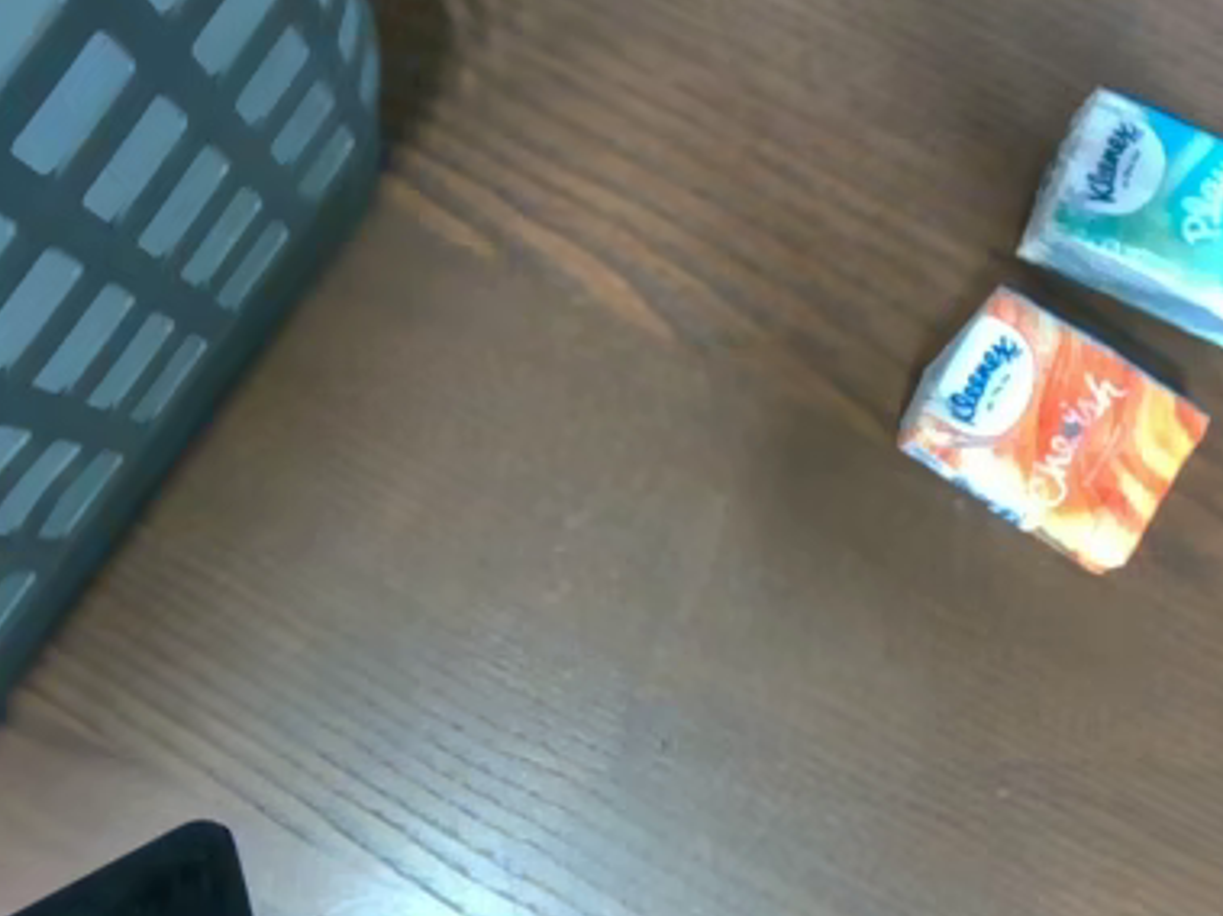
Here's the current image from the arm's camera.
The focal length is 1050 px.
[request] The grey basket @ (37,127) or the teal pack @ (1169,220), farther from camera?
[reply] teal pack
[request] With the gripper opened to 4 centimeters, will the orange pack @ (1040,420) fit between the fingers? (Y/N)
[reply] N
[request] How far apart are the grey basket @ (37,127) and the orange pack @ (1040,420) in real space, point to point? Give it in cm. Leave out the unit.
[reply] 24.3
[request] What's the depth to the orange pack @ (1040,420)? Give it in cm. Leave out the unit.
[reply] 29.9
